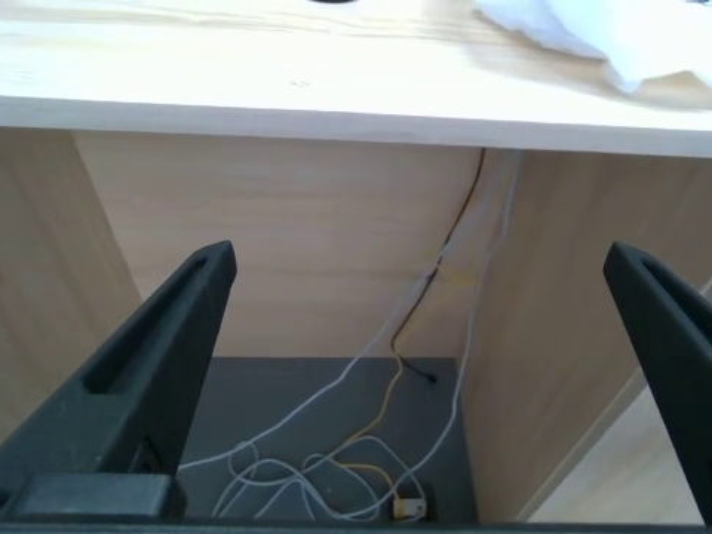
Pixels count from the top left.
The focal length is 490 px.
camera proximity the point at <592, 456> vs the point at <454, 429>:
point at <592, 456>
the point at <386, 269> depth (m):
0.967
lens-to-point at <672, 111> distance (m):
0.284
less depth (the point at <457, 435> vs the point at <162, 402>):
point at <162, 402>
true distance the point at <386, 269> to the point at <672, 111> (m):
0.702
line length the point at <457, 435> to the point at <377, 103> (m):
0.932
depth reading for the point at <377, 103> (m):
0.275
